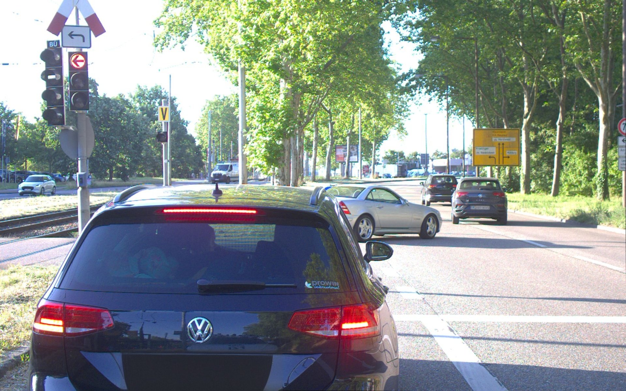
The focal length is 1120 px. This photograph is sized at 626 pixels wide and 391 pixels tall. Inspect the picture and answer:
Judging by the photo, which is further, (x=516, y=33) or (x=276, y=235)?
(x=516, y=33)

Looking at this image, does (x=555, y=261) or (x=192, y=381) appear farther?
(x=555, y=261)

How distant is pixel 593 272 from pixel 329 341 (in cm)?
1407

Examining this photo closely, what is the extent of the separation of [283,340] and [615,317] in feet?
27.0

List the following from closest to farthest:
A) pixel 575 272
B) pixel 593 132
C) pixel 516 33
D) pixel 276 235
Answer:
pixel 276 235 → pixel 575 272 → pixel 516 33 → pixel 593 132

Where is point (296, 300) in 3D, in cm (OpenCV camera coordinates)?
(-6, 46, 476)

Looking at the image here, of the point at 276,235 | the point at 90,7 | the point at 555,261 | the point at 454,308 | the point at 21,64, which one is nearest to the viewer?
the point at 276,235

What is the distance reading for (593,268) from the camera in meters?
18.8

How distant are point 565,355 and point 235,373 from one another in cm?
543

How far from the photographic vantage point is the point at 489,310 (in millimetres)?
12662

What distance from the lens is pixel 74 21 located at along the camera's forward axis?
15413 millimetres

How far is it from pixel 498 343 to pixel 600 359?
3.46 feet

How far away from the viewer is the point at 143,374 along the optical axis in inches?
177

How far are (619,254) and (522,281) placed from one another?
6.80 meters

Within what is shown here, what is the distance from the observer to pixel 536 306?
13.1 m

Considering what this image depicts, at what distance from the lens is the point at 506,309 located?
12821 millimetres

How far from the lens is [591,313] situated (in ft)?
41.2

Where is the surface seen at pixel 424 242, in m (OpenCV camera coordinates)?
(2.53, 1.13, 24.99)

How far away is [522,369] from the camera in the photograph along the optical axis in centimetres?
886

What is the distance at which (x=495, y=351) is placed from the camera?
975 cm

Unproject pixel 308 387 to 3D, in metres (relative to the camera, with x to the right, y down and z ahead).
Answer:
(-0.01, 0.81, 4.67)

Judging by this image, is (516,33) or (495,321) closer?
(495,321)

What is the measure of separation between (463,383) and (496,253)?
1410cm
